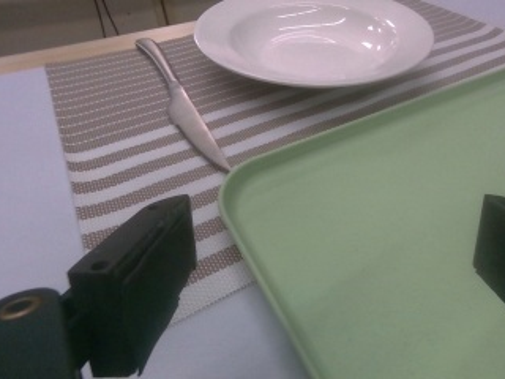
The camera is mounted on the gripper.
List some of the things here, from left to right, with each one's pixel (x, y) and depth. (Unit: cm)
1. silver knife: [182, 111], 26.7 cm
2. white plate: [299, 43], 34.5 cm

